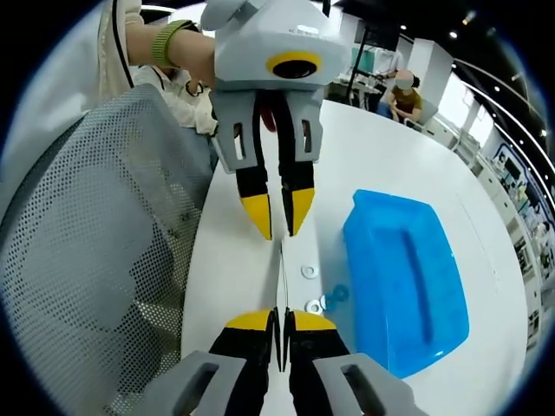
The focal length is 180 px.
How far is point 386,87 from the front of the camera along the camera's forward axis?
53.38 inches

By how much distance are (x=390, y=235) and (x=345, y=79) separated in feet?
6.798

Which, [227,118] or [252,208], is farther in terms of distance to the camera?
[252,208]

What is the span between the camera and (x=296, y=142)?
0.132 meters

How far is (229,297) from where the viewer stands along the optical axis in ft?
0.469

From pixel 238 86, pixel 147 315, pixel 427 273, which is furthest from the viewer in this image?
pixel 427 273

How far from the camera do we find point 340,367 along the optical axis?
46mm

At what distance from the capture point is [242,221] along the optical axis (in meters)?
0.191

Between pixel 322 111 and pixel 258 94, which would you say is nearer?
pixel 258 94

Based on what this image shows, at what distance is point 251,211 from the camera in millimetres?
145

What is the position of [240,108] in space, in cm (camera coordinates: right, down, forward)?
(-2.7, -7.8, 10.8)

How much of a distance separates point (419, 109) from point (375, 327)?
208.0 centimetres

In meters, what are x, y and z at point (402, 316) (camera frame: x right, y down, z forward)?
(0.127, 0.100, 0.139)

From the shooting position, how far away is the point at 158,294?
140 mm

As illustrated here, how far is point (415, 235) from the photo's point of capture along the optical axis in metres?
0.188

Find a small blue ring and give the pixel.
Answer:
(338, 295)

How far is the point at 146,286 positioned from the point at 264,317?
12.7 cm
